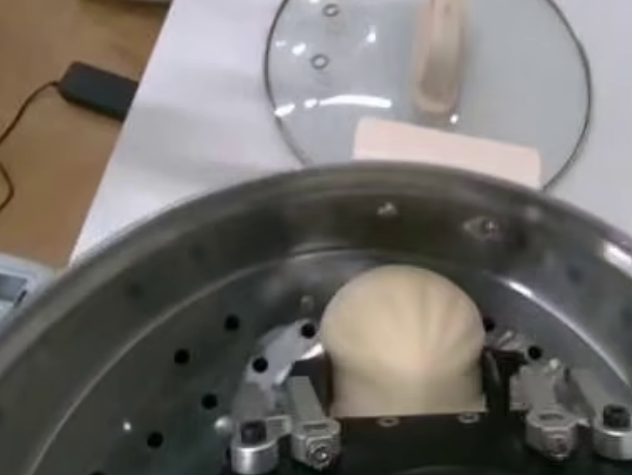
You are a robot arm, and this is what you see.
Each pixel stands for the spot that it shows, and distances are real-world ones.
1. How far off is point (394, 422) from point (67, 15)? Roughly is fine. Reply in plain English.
The distance is about 151 centimeters.
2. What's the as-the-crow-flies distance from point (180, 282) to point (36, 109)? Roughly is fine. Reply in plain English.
Looks like 125 centimeters.
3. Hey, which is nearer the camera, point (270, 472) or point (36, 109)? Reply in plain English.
Point (270, 472) is in front.
